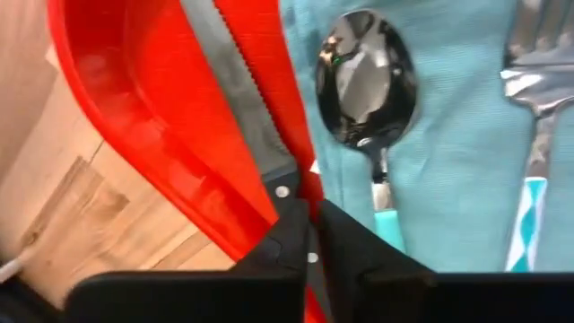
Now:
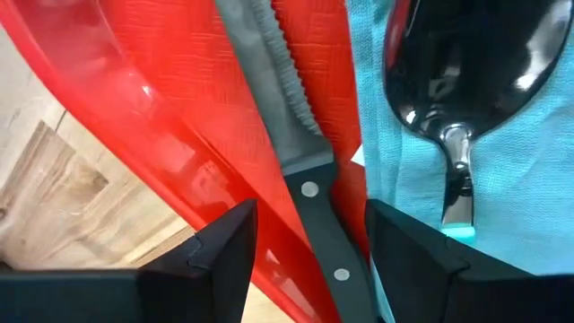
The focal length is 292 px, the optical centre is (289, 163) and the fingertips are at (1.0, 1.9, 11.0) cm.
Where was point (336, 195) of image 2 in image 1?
[301, 195]
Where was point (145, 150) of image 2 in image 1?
[164, 171]
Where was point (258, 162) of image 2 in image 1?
[245, 176]
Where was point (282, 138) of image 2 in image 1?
[261, 156]
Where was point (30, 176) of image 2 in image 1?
[64, 201]
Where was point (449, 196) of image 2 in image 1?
[376, 190]
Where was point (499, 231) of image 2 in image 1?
[413, 211]
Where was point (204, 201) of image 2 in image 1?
[209, 209]
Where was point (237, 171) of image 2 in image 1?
[230, 185]
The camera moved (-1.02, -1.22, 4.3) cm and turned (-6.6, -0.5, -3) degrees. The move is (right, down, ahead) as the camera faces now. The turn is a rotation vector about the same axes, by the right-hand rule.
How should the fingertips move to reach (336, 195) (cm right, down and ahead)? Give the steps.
In image 1: (301, 195)
Lens distortion: small
With the camera's turn undone = (301, 195) rotated by (6.6, 0.5, 3) degrees = (303, 162)
Shift in x = 303 − 336 = -33 px
Pixels from centre = 303 − 289 = 14 px
Depth = (focal length × move right − pixels from centre × move ahead) / shift = (292 × (-1.02) − 14 × 4.3) / (-33) = (-297.84 − 60.2) / (-33) = -358.04 / (-33) = 10.8 cm
Right of the camera = (x − centre x) × depth / focal length = (336 − 289) × 10.8 / 292 = 1.7 cm
Down from the camera = (y − centre y) × depth / focal length = (195 − 163) × 10.8 / 292 = 1.2 cm
Offset = (right, down, depth) − fingertips = (1.7, 1.2, 10.8) − (1.0, 1.9, 11.0) = (0.7, -0.7, -0.2) cm
Between the fingers? yes
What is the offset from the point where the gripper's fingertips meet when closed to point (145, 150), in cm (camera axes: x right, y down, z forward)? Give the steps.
In image 1: (164, 171)
Lens distortion: small
With the camera's turn undone = (164, 171) rotated by (6.6, 0.5, 3) degrees = (167, 131)
Shift in x = 167 − 145 = 22 px
Pixels from centre = 167 − 289 = -122 px
Depth = (focal length × move right − pixels from centre × move ahead) / shift = (292 × (-1.02) − (-122) × 4.3) / 22 = (-297.84 − (-524.6)) / 22 = 226.76 / 22 = 10.3 cm
Right of the camera = (x − centre x) × depth / focal length = (145 − 289) × 10.3 / 292 = -5.1 cm
Down from the camera = (y − centre y) × depth / focal length = (150 − 163) × 10.3 / 292 = -0.5 cm
Offset = (right, down, depth) − fingertips = (-5.1, -0.5, 10.3) − (1.0, 1.9, 11.0) = (-6.1, -2.4, -0.7) cm
Between the fingers? no
